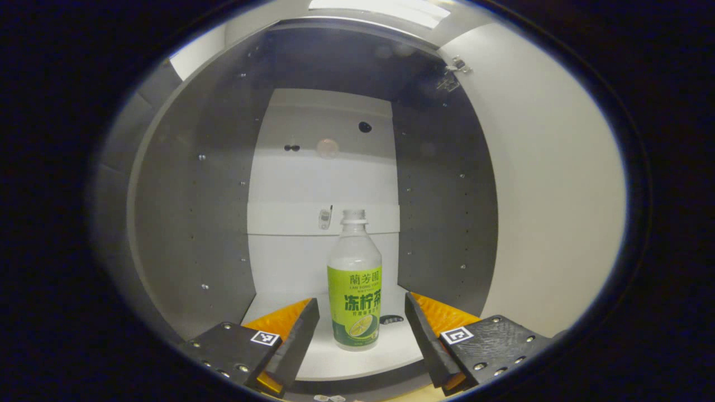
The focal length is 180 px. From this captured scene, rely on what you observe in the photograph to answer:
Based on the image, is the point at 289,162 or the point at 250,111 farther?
the point at 289,162

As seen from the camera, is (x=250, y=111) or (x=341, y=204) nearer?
(x=250, y=111)

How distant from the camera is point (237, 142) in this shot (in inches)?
9.52

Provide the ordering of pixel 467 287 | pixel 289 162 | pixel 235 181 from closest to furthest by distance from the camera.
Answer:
1. pixel 467 287
2. pixel 235 181
3. pixel 289 162

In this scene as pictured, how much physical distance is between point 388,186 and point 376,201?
59 millimetres

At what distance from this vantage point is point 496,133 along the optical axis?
0.17 metres

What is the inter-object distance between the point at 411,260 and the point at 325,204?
0.25 m

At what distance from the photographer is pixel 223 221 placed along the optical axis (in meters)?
0.21

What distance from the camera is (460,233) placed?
0.833ft

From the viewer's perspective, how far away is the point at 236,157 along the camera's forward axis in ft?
0.81

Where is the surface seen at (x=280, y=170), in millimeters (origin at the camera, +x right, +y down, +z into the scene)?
(-174, -85, 373)

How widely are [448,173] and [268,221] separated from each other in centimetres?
37.5

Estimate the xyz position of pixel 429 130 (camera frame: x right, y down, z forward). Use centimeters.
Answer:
(15.2, -17.3, 32.5)

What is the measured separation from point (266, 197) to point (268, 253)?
14.0cm

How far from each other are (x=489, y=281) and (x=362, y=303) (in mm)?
180

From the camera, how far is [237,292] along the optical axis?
0.22m

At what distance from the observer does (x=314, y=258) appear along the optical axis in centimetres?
37.4

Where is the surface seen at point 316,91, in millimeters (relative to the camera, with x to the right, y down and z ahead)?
(-122, -383, 427)

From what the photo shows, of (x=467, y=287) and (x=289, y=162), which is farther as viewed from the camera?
(x=289, y=162)

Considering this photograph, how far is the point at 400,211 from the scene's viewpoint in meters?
0.44

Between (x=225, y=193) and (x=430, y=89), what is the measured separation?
1.507 feet

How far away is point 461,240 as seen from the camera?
0.25m

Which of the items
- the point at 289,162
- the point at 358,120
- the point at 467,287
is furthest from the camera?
the point at 358,120
